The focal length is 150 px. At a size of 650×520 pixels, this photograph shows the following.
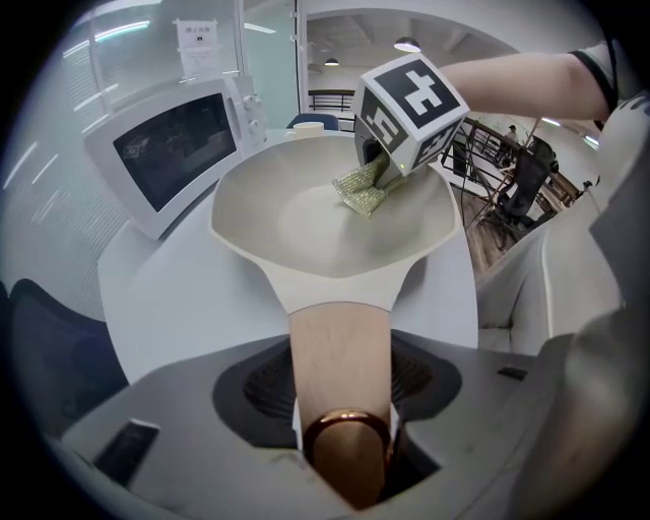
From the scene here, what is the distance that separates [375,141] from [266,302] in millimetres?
262

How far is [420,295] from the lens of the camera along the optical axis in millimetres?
184

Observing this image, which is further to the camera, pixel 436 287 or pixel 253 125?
pixel 253 125

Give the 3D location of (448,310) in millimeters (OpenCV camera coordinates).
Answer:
(152, 74, 171)

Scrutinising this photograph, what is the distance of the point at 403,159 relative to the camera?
11.7 centimetres

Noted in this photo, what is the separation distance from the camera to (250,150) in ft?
1.232

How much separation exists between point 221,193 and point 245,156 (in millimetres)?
324

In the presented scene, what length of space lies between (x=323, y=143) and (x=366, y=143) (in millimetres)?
115

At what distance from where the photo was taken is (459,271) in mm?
203

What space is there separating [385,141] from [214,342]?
0.286m

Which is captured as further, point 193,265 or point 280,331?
point 193,265

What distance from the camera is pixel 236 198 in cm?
18.2

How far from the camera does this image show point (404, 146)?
0.327 ft

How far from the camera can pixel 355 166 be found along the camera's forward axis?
0.281 metres

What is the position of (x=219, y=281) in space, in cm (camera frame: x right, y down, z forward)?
(-16.3, 3.8, 18.6)

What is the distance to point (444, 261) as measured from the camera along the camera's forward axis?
0.699 ft

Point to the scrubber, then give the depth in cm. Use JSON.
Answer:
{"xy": [361, 189], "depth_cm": 25.1}

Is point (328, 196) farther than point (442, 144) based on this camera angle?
Yes
